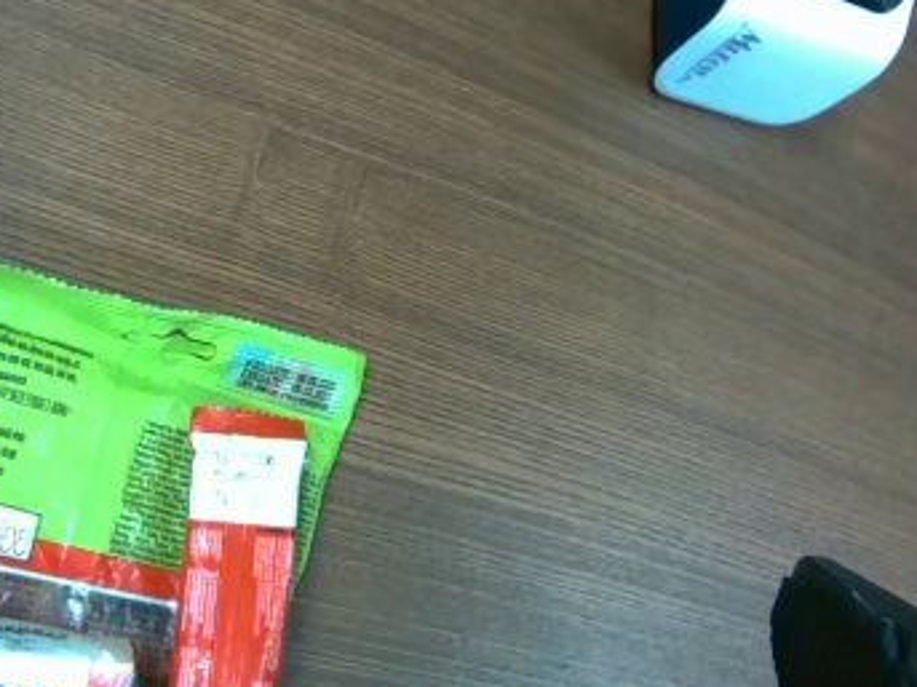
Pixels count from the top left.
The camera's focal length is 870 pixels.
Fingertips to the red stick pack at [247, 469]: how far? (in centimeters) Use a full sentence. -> The distance from the fingertips to the red stick pack at [247, 469] is 15.1 centimeters.
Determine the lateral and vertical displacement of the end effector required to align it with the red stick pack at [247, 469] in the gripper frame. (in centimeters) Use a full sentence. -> In the end effector's frame, pointing the fingers straight at the red stick pack at [247, 469] calls for a shift of 2.7 centimeters left and 7.7 centimeters down.
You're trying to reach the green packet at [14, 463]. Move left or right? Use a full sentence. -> With the gripper as reference, the green packet at [14, 463] sits to the left.
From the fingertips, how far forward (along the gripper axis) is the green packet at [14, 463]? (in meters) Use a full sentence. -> Along the tool axis, the green packet at [14, 463] sits beyond the tool tip by 0.114 meters.
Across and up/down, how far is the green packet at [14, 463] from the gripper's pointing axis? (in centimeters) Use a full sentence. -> The in-plane displacement from the gripper axis to the green packet at [14, 463] amounts to 8.7 centimeters left and 6.6 centimeters down.
